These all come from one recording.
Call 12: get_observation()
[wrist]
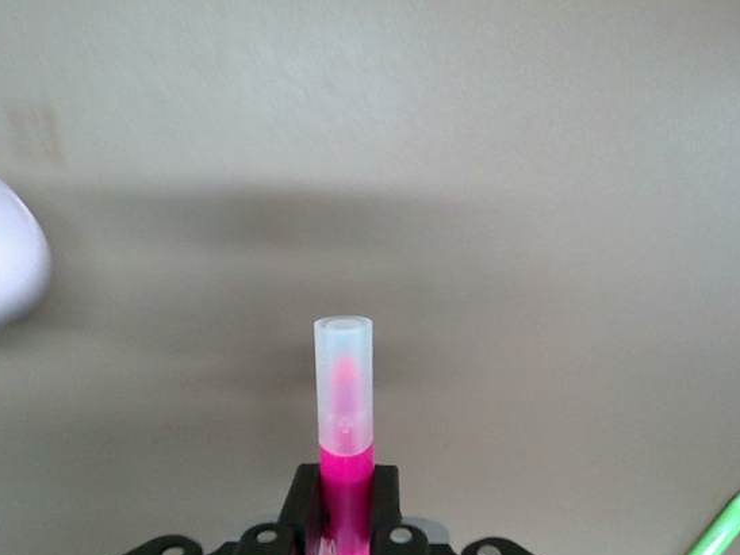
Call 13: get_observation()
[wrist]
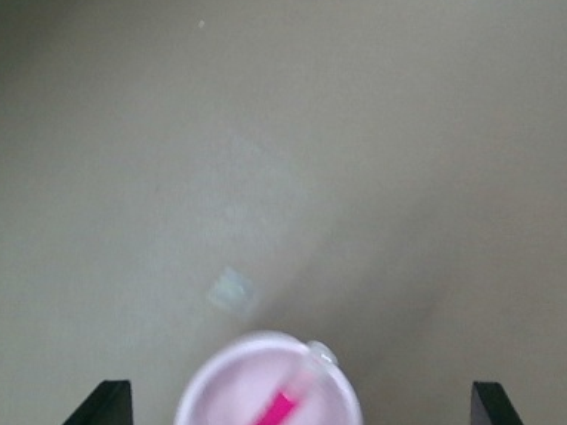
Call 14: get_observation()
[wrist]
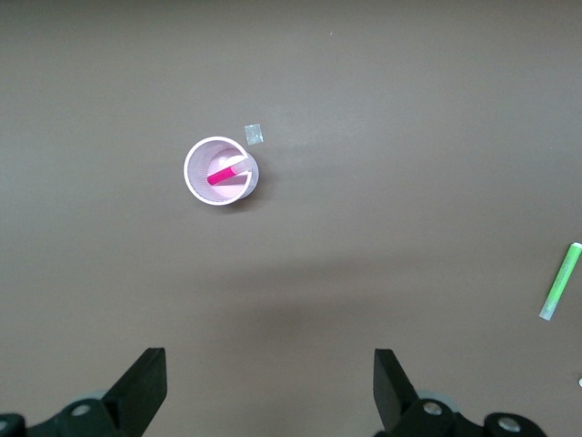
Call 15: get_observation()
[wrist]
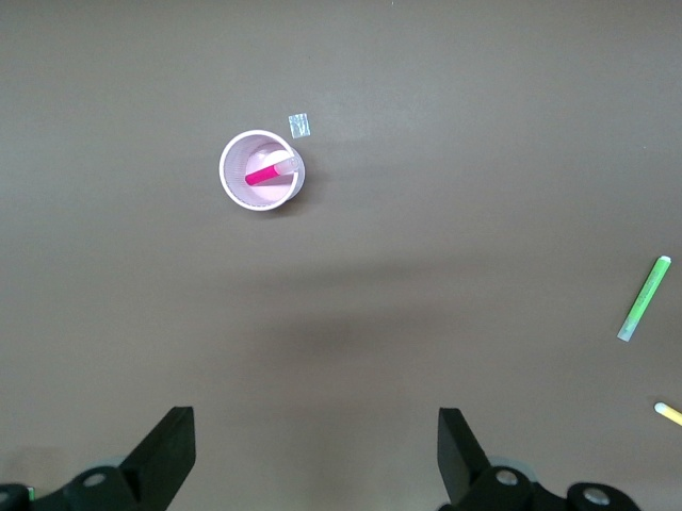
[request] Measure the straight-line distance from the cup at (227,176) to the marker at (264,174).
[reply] ~4.8 cm.
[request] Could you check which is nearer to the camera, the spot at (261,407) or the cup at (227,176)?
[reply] The cup at (227,176).
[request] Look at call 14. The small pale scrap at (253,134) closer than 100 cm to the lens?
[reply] Yes.
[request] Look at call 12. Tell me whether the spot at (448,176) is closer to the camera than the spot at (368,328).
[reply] No.
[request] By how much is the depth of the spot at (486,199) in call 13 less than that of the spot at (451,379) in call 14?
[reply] 17.3 cm.
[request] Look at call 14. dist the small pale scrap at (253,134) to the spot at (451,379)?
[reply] ~51.8 cm.
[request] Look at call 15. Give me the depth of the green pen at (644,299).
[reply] ~58.1 cm.
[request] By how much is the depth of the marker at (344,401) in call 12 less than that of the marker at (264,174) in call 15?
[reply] 37.3 cm.
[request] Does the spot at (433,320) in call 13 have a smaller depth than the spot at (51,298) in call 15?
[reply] Yes.
